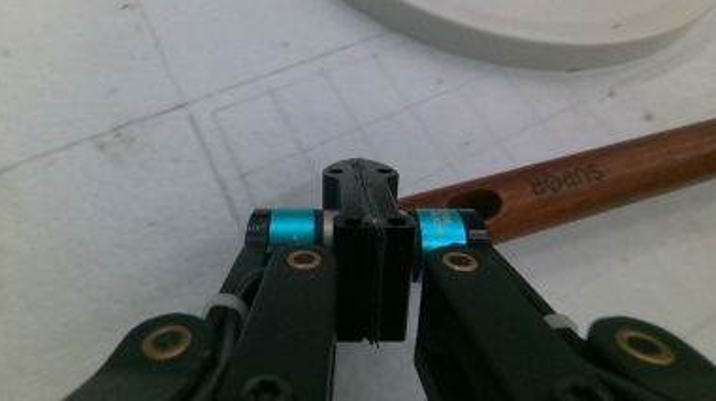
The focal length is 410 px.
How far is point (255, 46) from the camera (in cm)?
14.3
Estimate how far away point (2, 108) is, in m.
0.12
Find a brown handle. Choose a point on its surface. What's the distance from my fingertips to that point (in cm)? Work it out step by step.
Where the fingertips would meet: at (351, 202), depth ≈ 11.4 cm
Brown handle: at (534, 198), depth ≈ 9.3 cm
Ahead = object depth − fingertip depth = 9.3 − 11.4 = -2.1 cm
Right of the fingertips ≈ 4.0 cm
Down from the fingertips ≈ -0.2 cm
Distance = √(ahead² + right² + down²) = √((-2.1)² + 4.0² + (-0.2)²) = 4.5 cm
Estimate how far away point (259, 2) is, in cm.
15.2
